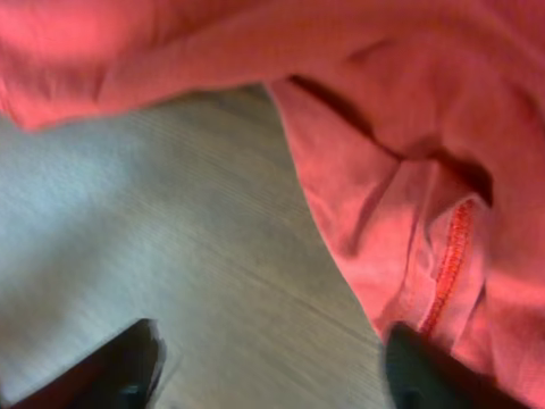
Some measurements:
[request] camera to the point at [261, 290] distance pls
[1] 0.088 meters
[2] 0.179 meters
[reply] 2
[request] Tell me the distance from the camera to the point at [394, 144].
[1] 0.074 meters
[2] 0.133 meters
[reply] 2
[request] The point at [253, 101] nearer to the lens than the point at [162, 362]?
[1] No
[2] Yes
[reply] 2
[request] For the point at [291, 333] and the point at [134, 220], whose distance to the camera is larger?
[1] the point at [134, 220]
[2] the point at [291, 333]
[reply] 1
